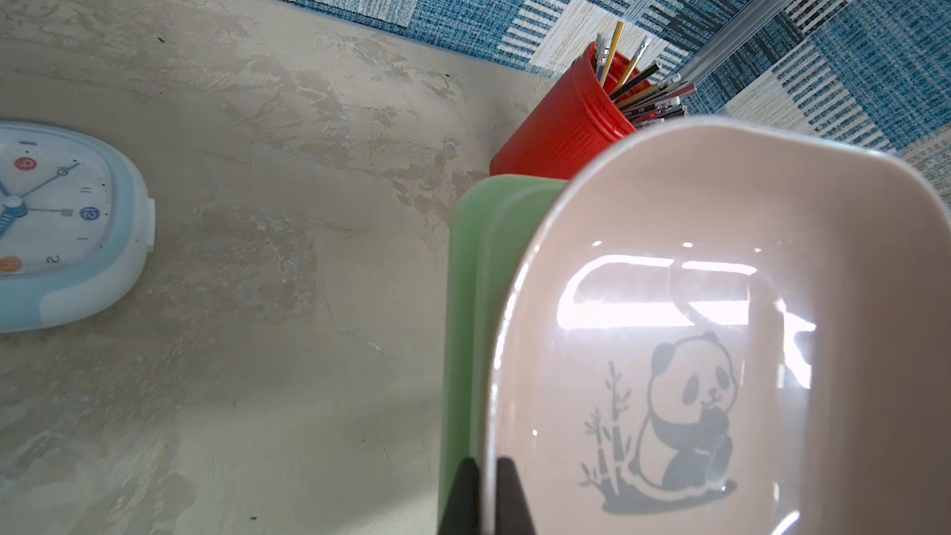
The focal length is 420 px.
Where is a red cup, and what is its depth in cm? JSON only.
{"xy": [574, 125], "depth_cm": 36.9}
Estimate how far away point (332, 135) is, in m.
0.362
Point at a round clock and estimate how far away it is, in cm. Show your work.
Location: (36, 208)
Edge pixels: (34, 124), (34, 328)
Span in the image = 328 - 124 = 204 px
True span ≈ 10.0 cm
Depth = focal length × true span / span in the image = 420 × 10.0 / 204 = 20.6 cm
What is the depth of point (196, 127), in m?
0.299
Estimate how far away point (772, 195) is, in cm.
12.5
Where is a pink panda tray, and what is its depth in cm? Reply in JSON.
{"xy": [731, 373], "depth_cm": 14.3}
